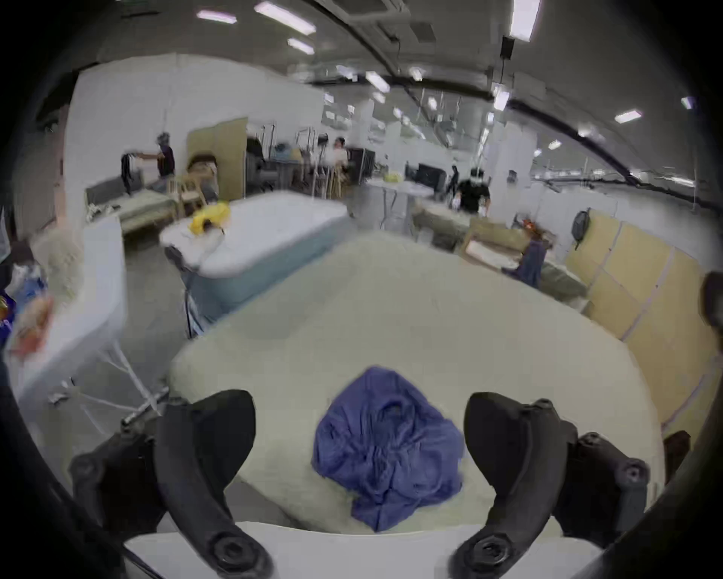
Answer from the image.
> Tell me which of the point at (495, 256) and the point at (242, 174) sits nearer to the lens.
the point at (495, 256)
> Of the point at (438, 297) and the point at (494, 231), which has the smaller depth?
the point at (438, 297)
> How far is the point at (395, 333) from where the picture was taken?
512 millimeters
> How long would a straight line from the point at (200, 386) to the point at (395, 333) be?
444 millimeters
